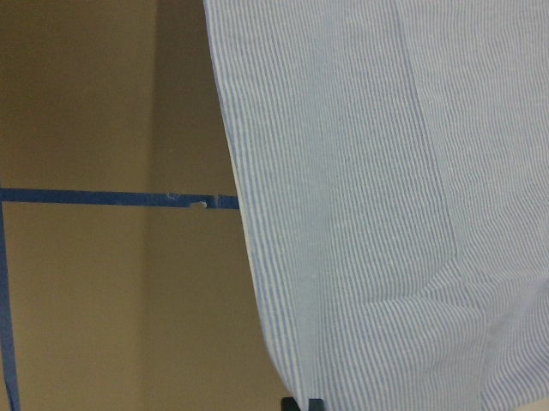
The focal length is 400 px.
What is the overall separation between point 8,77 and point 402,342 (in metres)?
0.299

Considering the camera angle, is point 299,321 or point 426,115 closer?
point 299,321

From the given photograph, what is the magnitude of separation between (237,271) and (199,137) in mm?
105

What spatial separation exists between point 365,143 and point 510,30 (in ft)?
0.454

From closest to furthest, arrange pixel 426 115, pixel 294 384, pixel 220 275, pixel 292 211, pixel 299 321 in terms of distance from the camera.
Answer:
pixel 294 384 < pixel 299 321 < pixel 292 211 < pixel 426 115 < pixel 220 275

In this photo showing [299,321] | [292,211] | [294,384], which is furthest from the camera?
[292,211]

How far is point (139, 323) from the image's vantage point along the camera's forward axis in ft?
1.006

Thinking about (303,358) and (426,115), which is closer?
(303,358)

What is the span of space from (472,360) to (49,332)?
0.292m

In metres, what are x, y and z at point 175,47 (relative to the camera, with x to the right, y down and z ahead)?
(-0.068, -0.110, 0.273)

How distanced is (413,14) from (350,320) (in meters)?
0.203

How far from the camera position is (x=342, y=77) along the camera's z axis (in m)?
0.252

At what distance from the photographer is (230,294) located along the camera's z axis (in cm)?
31.3

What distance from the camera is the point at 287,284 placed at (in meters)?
0.175

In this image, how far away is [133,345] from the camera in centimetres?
31.0

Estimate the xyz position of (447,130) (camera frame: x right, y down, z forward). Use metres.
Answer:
(0.116, -0.052, 0.267)

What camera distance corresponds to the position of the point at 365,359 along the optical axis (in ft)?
0.652

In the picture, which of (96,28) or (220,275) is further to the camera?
(220,275)

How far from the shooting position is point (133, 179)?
28.9 cm

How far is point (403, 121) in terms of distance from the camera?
25.9cm

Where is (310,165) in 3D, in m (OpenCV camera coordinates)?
(0.021, -0.024, 0.228)

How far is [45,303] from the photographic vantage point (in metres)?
0.295

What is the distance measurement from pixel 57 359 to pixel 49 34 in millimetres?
236
